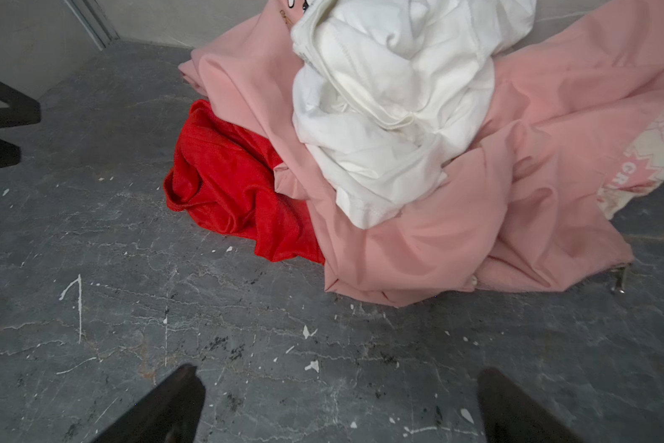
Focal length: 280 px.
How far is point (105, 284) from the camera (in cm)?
27.3
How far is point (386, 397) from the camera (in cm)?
20.1
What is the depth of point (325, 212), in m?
0.21
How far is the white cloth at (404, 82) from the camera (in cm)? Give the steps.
True size ≈ 16.8 cm
Edges: (294, 25), (482, 123)
Apparent size = √((482 − 294)² + (123 − 25)²) = 212 px
Depth = focal length × true size / apparent size = 280 × 16.8 / 212 = 22.2 cm
